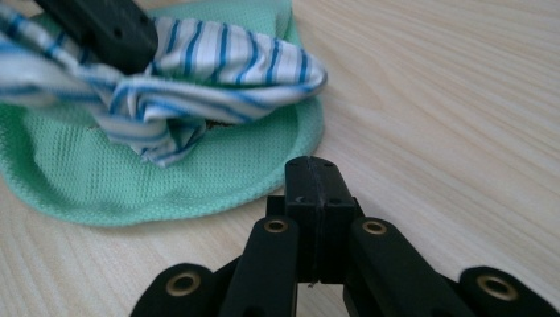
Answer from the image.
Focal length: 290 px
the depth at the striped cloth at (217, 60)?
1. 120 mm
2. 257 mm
1. 120 mm
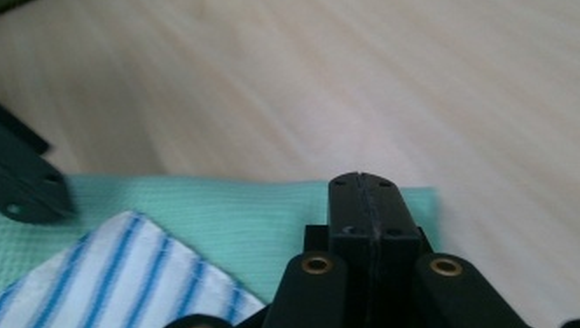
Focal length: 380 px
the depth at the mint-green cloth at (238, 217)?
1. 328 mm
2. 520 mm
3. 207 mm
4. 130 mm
4. 130 mm
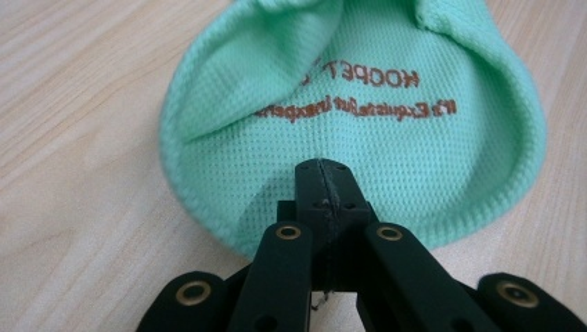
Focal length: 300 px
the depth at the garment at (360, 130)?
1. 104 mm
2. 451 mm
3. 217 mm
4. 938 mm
1. 104 mm
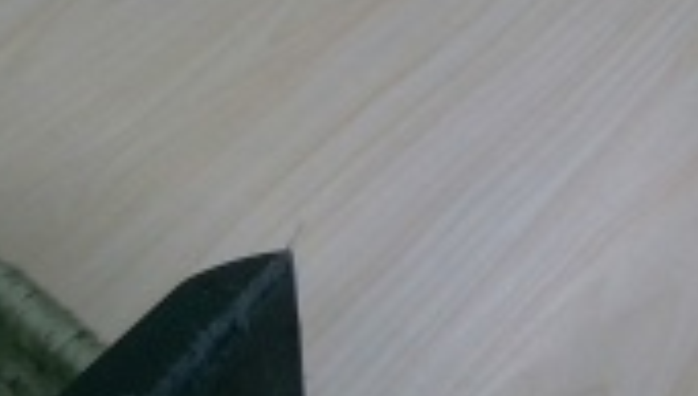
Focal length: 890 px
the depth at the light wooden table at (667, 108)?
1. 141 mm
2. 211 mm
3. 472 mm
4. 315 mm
4. 315 mm
